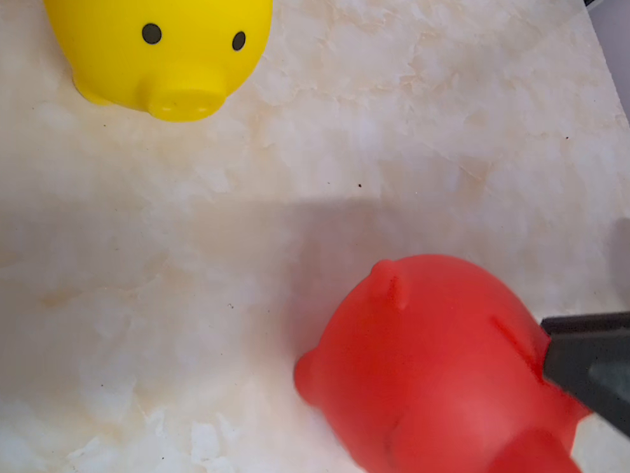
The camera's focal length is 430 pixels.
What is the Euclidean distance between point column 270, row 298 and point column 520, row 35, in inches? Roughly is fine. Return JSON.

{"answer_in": 17}

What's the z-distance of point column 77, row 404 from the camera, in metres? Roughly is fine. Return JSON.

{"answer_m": 0.17}

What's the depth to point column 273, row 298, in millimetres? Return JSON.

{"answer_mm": 237}

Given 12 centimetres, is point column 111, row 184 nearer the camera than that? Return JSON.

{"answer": false}

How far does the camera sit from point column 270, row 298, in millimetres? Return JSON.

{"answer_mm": 237}

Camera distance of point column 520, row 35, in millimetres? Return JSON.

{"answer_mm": 504}

